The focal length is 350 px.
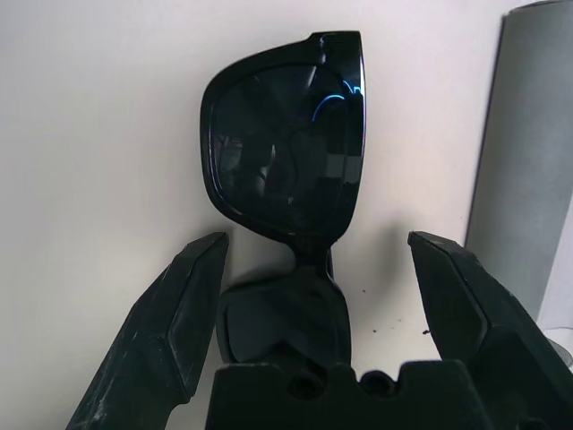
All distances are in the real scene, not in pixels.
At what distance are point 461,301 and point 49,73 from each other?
0.434 feet

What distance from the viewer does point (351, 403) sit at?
5.5 cm

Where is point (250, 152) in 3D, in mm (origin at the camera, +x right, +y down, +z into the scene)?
(-10, -19, 109)

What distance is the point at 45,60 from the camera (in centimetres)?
10.3

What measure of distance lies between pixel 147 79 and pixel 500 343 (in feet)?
0.391

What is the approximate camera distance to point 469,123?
5.40 inches

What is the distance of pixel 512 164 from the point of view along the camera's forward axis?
130 millimetres

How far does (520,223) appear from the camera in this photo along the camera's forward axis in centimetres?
13.2

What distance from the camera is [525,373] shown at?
2.72 inches

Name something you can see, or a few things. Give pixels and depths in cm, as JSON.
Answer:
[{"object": "black sunglasses", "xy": [282, 149], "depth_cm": 10.8}]

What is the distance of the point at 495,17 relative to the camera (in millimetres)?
125

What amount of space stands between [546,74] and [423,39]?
4.2cm

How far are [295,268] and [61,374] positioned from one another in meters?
0.107

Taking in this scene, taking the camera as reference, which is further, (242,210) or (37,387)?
(37,387)

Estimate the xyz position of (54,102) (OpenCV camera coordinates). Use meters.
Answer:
(-0.070, -0.035, 0.107)

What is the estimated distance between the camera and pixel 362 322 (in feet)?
0.533

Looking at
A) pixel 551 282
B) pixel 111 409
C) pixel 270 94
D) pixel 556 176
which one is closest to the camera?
pixel 111 409
